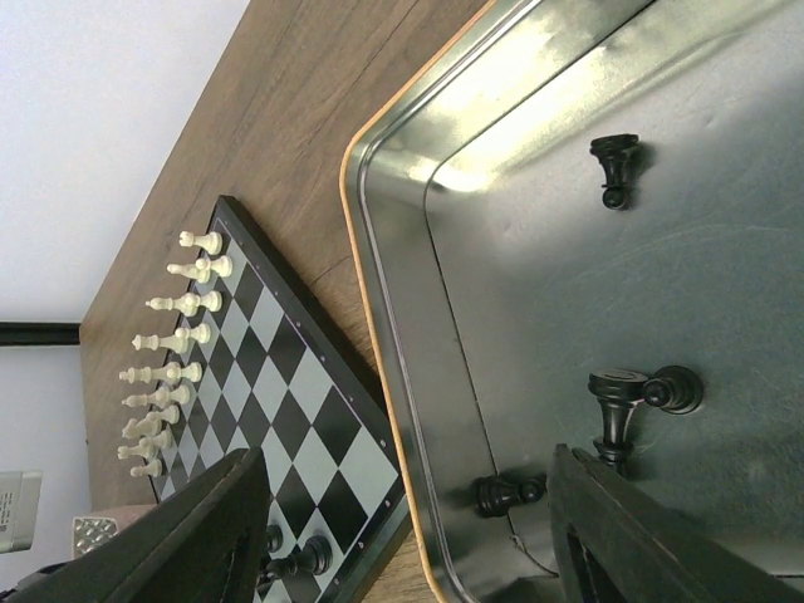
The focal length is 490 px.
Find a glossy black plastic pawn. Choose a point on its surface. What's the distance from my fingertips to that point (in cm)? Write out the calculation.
Where the fingertips would meet: pixel (407, 478), depth: about 9.5 cm
Glossy black plastic pawn: pixel (616, 150), depth: about 16.7 cm
Forward = object depth - fingertip depth = 16.7 - 9.5 = 7.2 cm
Right of the fingertips: about 7.3 cm
Down from the fingertips: about -8.6 cm
Total distance = sqrt(forward^2 + right^2 + down^2) = sqrt(7.2^2 + 7.3^2 + (-8.6)^2) = 13.4 cm
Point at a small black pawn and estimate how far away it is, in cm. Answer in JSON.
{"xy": [314, 559], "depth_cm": 26.2}
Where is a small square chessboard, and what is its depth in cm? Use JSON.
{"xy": [280, 388], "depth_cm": 30.5}
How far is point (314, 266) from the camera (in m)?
0.31
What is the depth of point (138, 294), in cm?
56.4
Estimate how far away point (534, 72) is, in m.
0.19
